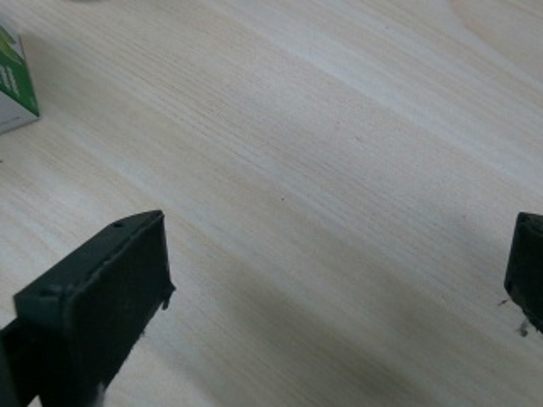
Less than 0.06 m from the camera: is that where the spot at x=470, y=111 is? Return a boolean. False
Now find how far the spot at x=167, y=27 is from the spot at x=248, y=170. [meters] 0.076 m
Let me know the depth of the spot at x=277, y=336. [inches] 4.9 in
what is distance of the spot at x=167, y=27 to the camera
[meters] 0.163 m
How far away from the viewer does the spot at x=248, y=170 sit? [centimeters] 14.1 cm
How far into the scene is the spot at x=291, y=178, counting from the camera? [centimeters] 13.9 cm
